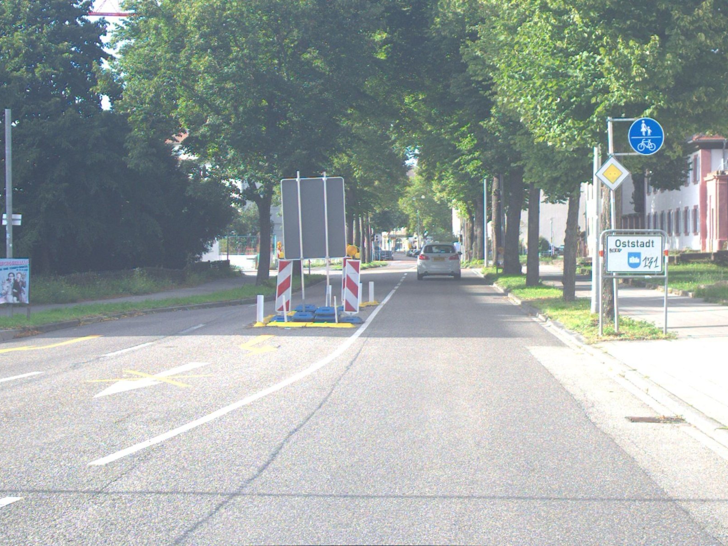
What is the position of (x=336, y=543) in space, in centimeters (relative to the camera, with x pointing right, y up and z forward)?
(-15, -143, 831)

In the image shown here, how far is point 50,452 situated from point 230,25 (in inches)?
1342

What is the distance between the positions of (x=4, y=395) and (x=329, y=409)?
3.34 metres

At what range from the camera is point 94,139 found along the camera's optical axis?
5731 cm

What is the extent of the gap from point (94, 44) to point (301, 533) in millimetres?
52860

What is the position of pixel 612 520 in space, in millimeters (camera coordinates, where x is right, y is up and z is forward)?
(1444, -1431, 9085)

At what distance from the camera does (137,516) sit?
8943mm

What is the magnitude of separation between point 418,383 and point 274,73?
29.5 meters

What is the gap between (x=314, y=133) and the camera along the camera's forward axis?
48058 mm

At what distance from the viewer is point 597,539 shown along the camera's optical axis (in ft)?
28.2

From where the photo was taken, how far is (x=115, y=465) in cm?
1111

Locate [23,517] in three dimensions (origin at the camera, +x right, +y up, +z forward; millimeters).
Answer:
(-1940, -1383, 8876)

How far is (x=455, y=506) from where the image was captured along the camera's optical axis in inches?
378

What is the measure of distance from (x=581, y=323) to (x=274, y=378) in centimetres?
1161

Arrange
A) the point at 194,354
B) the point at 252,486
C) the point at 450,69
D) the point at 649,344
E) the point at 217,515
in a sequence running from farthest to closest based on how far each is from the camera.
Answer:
the point at 450,69, the point at 649,344, the point at 194,354, the point at 252,486, the point at 217,515

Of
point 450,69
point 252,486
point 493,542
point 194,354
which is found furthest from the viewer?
point 450,69

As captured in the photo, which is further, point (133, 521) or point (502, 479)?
point (502, 479)

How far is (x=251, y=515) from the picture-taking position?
909cm

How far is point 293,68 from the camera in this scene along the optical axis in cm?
4998

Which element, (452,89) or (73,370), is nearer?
(73,370)

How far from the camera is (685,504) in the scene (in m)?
9.85

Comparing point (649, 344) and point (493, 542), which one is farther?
point (649, 344)

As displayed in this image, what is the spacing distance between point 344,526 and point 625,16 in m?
18.8
